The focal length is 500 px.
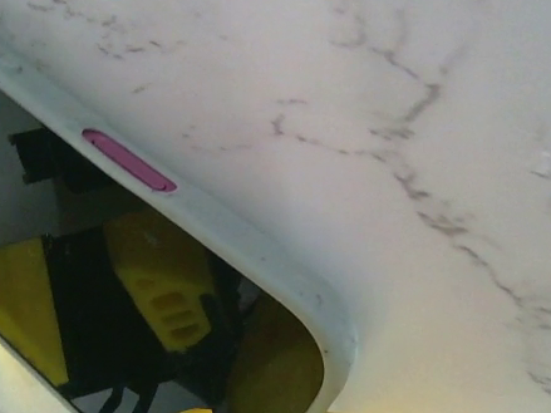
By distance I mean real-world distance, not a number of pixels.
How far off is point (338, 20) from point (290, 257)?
0.130 feet

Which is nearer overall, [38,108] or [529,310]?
[529,310]

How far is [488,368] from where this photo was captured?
3.02 inches

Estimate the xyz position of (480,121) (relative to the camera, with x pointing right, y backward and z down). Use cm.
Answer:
(2.8, -7.0, -1.2)

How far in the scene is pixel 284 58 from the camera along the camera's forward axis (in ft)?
0.266

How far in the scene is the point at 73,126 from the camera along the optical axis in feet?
0.317

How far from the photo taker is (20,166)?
11.4cm

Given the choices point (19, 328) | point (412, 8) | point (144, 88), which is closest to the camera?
point (412, 8)

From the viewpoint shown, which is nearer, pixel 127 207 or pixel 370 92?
pixel 370 92

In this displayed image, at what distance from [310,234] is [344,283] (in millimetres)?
10

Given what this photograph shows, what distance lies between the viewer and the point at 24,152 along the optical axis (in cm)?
11.2

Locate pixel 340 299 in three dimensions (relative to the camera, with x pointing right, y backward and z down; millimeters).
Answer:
(11, -86, 16)

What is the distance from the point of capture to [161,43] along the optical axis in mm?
92

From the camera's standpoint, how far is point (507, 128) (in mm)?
68

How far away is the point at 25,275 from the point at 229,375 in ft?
0.202

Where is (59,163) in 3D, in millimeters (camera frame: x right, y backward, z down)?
(-48, -108, -9)

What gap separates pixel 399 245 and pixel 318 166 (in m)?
0.018

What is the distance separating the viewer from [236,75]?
0.086m

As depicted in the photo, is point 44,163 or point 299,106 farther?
point 44,163

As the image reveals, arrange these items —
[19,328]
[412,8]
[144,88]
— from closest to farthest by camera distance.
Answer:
[412,8] → [144,88] → [19,328]

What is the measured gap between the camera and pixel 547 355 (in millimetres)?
72
